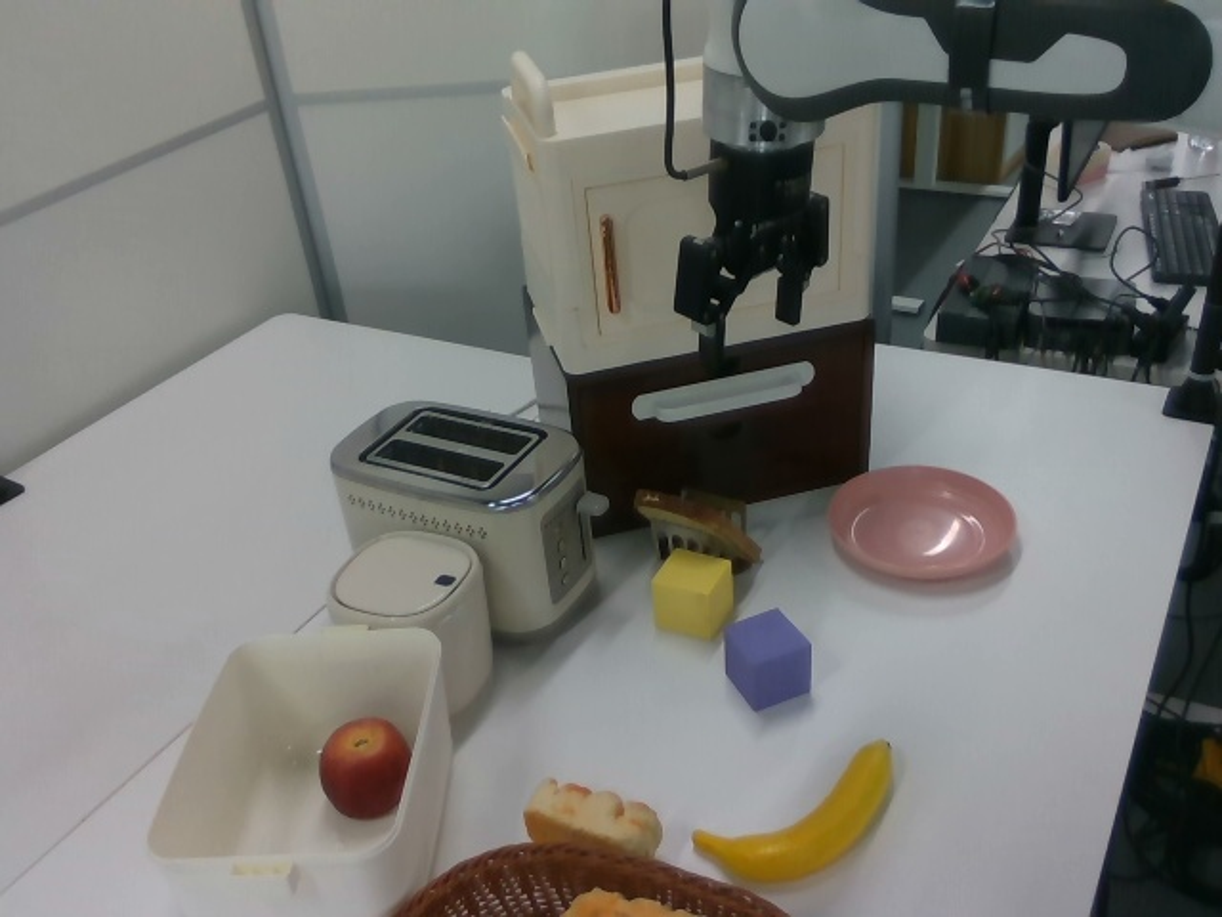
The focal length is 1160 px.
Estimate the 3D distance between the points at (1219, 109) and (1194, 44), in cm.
4.1
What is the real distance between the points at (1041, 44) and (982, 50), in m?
0.03
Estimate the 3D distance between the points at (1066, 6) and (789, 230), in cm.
32.6
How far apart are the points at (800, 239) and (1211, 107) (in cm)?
38.3
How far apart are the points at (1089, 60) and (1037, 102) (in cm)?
3.3
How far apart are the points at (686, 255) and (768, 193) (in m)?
0.07
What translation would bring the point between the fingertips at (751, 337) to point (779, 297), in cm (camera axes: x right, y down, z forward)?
2.6, -3.5, 1.8
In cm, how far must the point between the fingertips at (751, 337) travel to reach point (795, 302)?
4.7
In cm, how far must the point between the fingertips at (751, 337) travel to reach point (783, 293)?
4.8
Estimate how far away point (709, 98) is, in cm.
81.0
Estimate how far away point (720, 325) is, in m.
0.88
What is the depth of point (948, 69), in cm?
62.1
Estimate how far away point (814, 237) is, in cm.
92.3
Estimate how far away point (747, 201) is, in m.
0.83
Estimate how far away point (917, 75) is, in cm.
63.1
